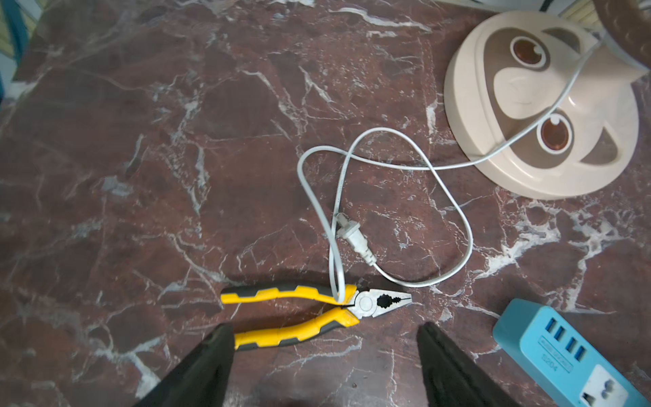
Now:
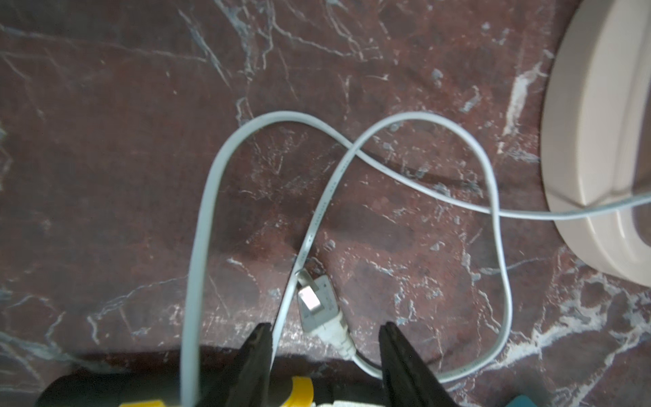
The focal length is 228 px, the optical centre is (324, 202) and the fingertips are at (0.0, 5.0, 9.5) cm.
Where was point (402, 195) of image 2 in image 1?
[382, 173]
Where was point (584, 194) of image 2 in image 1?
[481, 149]
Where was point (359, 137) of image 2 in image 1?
[350, 148]
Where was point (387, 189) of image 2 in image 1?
[373, 172]
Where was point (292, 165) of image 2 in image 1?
[323, 169]
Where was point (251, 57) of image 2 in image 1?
[299, 129]
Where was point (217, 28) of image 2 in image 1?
[285, 122]
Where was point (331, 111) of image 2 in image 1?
[337, 142]
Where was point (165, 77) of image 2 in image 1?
[267, 143]
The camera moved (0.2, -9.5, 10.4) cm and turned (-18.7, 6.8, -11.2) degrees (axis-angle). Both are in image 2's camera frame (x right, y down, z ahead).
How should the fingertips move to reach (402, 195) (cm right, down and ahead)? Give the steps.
Match in image 1: (382, 173)
Lens distortion: small
With the camera's turn undone = (382, 173) rotated by (18.7, -6.8, 11.2) degrees = (370, 104)
Disparity in y = 104 - 195 = -91 px
Pixels from centre = 104 - 202 = -98 px
Depth = (focal length * move down - pixels from centre * move ahead) / disparity = (228 * (-9.5) - (-98) * 10.4) / (-91) = (-2166 - (-1019.2)) / (-91) = -1146.8 / (-91) = 12.6 cm
Right of the camera = (x - centre x) * depth / focal length = (402 - 324) * 12.6 / 228 = 4.3 cm
Down from the camera = (y - centre y) * depth / focal length = (195 - 202) * 12.6 / 228 = -0.4 cm
Offset = (right, down, depth) - fingertips = (4.3, -0.4, 12.6) - (0.0, 5.0, 9.5) = (4.3, -5.4, 3.1) cm
Between the fingers? no
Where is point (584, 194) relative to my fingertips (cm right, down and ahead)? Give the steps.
Match in image 1: (481, 149)
Lens distortion: small
With the camera's turn undone = (481, 149) rotated by (18.7, -6.8, 11.2) degrees = (473, 102)
Disparity in x = 473 - 584 = -111 px
Pixels from centre = 473 - 324 = 149 px
Depth = (focal length * move right - pixels from centre * move ahead) / disparity = (228 * 0.2 - 149 * 10.4) / (-111) = (45.6 - 1549.6) / (-111) = -1504 / (-111) = 13.5 cm
Right of the camera = (x - centre x) * depth / focal length = (584 - 324) * 13.5 / 228 = 15.4 cm
Down from the camera = (y - centre y) * depth / focal length = (194 - 202) * 13.5 / 228 = -0.5 cm
Offset = (right, down, depth) - fingertips = (15.4, -0.5, 13.5) - (0.0, 5.0, 9.5) = (15.4, -5.5, 4.0) cm
Between the fingers? no
